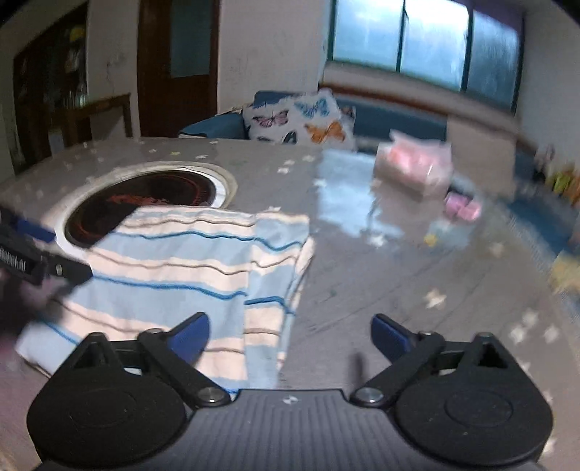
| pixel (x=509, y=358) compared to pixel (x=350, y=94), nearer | pixel (x=509, y=358) |
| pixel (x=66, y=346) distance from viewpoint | 0.13 m |
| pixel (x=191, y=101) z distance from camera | 2.05 m |
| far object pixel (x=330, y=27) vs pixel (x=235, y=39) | pixel (x=330, y=27) |
